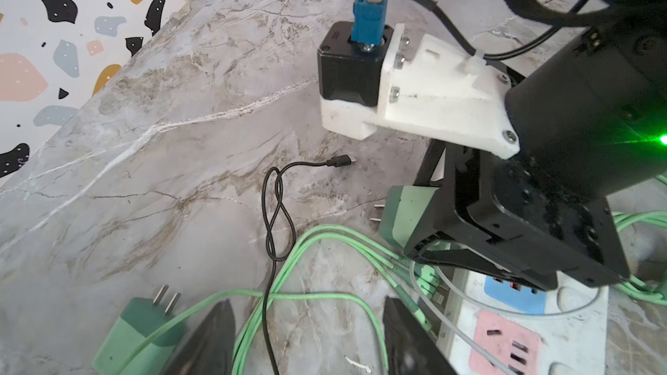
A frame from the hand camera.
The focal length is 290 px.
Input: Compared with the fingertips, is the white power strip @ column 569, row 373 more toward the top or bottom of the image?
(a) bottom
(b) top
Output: a
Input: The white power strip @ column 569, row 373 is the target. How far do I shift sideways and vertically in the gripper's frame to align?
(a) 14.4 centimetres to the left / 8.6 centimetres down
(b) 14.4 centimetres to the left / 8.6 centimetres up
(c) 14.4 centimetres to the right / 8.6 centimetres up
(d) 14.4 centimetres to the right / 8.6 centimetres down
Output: d
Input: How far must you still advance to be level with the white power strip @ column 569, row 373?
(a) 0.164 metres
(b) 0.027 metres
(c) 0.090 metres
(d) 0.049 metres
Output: b
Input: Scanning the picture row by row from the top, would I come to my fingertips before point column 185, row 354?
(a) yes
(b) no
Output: a
